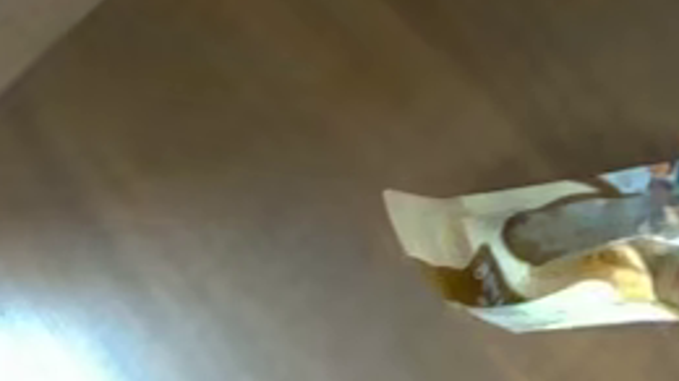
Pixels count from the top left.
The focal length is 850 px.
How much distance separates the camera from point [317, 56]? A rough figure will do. ~21 inches.
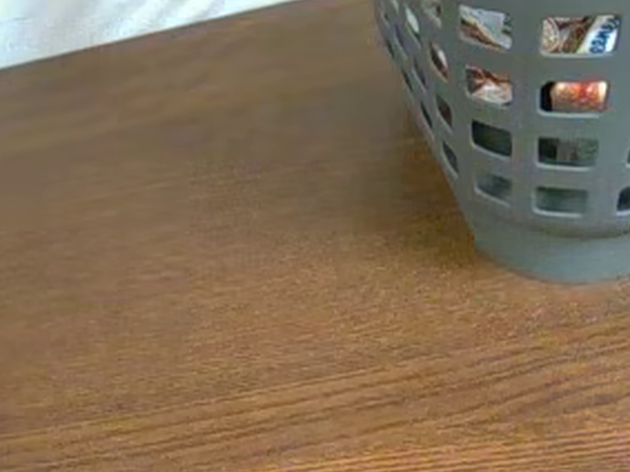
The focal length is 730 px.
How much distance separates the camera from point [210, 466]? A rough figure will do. ~11 inches.
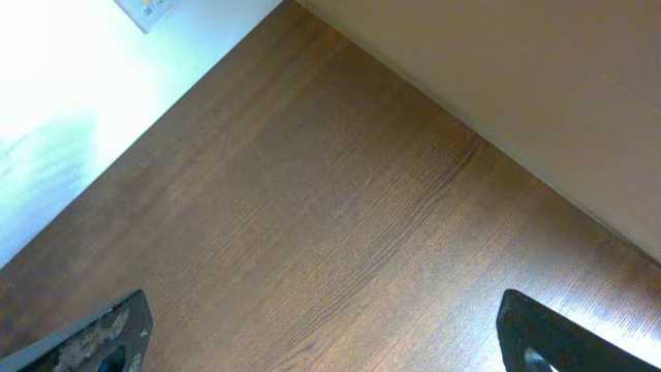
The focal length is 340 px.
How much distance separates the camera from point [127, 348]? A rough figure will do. ~3 inches.
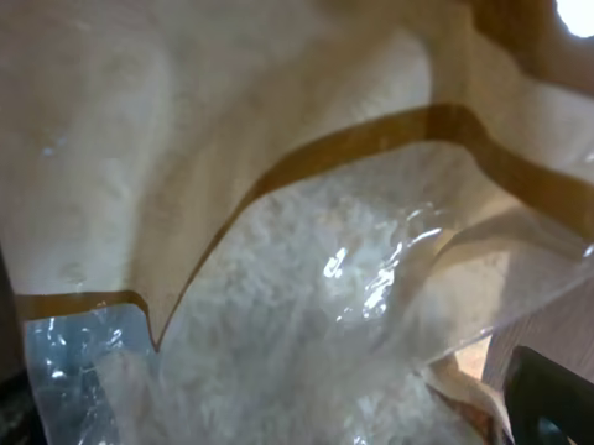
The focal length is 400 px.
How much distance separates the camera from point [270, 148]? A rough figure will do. ~2 inches.
